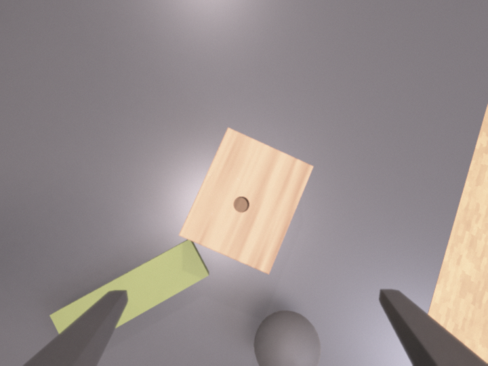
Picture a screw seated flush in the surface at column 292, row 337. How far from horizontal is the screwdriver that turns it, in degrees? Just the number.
55
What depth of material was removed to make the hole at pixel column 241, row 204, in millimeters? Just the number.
13
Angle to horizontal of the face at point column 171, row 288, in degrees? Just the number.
0
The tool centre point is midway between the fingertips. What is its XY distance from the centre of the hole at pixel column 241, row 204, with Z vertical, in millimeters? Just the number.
32
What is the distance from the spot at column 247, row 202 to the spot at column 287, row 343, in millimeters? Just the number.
88
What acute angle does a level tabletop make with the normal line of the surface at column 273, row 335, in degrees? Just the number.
39
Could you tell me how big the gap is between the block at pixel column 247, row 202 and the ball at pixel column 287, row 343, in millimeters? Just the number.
29
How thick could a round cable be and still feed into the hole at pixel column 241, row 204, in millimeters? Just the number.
10
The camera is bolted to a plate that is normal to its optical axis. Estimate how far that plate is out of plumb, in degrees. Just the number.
82
